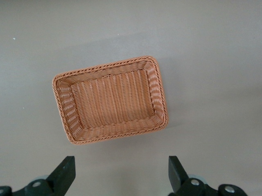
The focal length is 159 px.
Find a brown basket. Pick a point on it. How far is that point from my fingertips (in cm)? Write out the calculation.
Where the fingertips would meet: at (122, 159), depth ≈ 16.4 cm
Brown basket: at (109, 68), depth ≈ 49.1 cm
Forward = object depth − fingertip depth = 49.1 − 16.4 = 32.7 cm
Right of the fingertips ≈ -6.0 cm
Down from the fingertips ≈ -16.1 cm
Total distance = √(forward² + right² + down²) = √(32.7² + (-6.0)² + (-16.1)²) = 36.9 cm
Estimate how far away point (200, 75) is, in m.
0.549
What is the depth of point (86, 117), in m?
0.571
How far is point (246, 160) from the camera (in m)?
0.592
